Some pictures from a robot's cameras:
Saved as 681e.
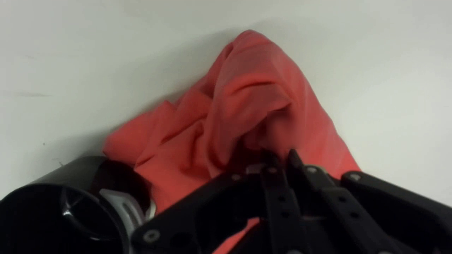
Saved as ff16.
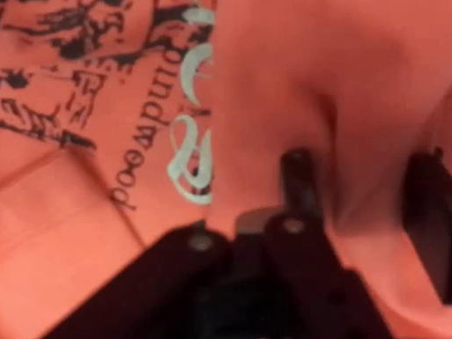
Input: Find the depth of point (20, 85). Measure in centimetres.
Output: About 18.1 cm
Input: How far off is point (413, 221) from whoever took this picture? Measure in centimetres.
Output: About 16.4 cm
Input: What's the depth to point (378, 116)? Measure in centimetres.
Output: About 15.3 cm
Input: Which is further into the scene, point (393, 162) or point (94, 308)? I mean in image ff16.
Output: Point (393, 162)
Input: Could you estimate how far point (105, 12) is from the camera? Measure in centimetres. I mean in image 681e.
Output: About 25.2 cm
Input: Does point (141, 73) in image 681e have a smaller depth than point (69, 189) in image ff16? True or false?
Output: False
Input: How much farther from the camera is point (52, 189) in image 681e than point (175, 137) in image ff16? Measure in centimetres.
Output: 8.2 cm
